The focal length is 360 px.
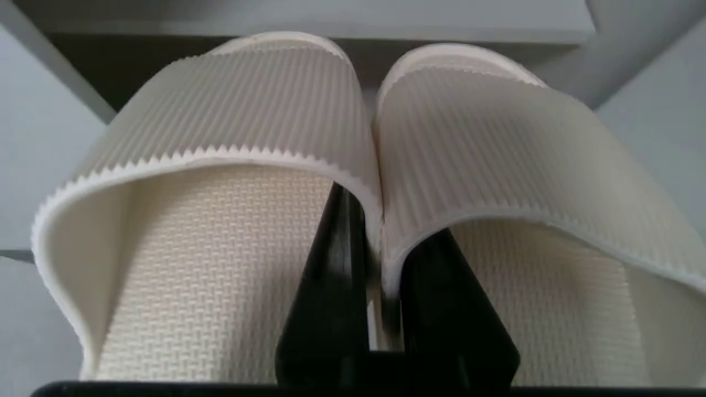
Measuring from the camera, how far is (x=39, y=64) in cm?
14.1

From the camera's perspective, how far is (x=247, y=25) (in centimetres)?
18.7

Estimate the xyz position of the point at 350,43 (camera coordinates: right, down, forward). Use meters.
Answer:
(0.000, -0.080, 0.188)

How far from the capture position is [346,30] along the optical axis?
0.182 metres

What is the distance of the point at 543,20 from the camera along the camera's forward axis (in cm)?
19.0

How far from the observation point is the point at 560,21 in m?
0.190

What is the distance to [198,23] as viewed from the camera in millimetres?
190

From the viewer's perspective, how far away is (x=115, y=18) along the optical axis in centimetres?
19.1

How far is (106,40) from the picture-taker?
0.195 meters

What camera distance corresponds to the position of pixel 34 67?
0.143 metres
